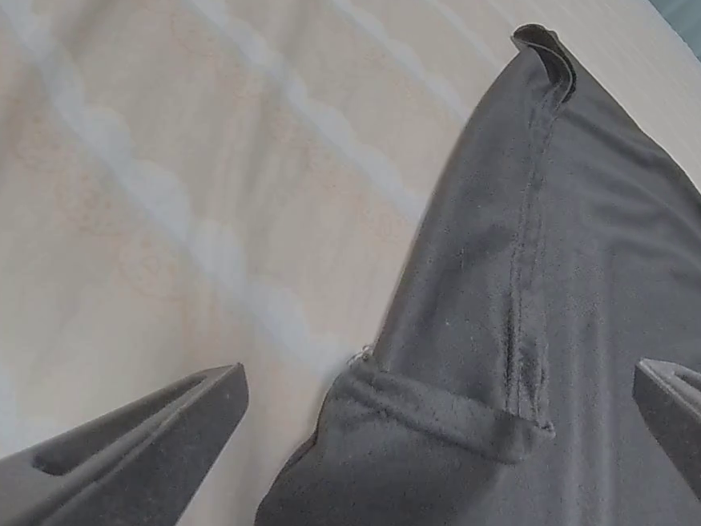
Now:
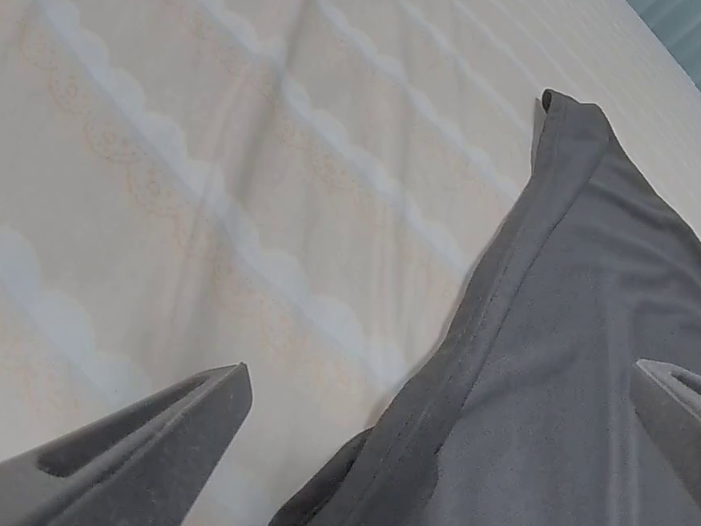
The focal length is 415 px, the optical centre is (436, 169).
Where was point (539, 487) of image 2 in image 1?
[450, 460]
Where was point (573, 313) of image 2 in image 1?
[518, 235]
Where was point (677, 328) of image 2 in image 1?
[667, 277]
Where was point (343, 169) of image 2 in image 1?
[212, 39]
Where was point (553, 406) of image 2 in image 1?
[480, 349]
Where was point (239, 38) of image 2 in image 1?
out of view
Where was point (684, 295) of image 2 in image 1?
[676, 242]
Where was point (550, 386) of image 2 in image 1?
[477, 322]
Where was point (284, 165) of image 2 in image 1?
[138, 29]
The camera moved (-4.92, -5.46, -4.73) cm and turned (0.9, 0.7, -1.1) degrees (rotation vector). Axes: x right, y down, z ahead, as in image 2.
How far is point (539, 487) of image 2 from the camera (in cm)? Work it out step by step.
In image 1: (450, 460)
Lens distortion: too large to triangulate
Depth by eye ~ 17.0 cm
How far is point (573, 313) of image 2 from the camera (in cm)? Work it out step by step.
In image 1: (518, 235)
Lens distortion: too large to triangulate
Depth by eye ~ 24.7 cm
